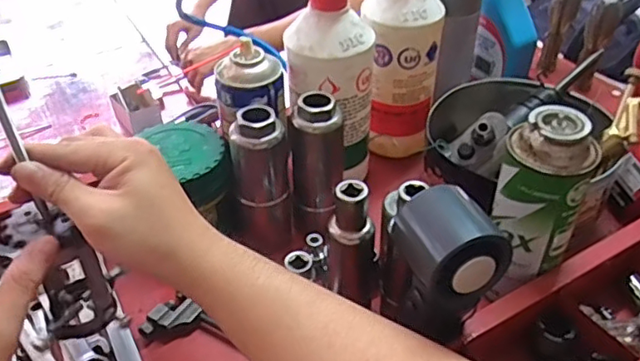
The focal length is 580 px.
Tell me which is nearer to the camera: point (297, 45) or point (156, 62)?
point (297, 45)

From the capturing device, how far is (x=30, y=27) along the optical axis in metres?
2.23

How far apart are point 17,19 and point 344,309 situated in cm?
240.0

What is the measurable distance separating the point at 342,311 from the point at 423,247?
6.6 cm

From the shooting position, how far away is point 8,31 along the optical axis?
7.182 feet

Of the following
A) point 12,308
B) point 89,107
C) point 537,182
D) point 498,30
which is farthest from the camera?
point 89,107

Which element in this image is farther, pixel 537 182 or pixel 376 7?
pixel 376 7

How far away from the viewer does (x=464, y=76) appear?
69.3 centimetres

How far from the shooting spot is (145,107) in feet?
5.44

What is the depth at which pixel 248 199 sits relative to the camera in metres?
0.53

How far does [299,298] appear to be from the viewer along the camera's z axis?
0.37m

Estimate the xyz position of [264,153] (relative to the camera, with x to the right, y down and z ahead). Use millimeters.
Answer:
(-49, -24, 514)

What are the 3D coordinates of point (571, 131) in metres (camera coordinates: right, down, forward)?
(0.181, -0.035, 0.415)

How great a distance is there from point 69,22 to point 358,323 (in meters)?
2.27

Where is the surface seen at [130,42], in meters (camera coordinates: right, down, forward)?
(-0.694, -0.508, 2.116)

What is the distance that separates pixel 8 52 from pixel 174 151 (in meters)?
1.81

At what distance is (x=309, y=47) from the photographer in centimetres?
53.0

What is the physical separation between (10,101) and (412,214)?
1.77 metres

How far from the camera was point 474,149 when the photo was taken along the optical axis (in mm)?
494

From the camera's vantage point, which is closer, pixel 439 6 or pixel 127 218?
pixel 127 218

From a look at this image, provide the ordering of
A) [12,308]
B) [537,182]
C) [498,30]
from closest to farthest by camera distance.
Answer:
1. [12,308]
2. [537,182]
3. [498,30]

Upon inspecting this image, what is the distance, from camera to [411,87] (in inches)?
24.63

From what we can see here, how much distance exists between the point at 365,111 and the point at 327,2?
119 mm
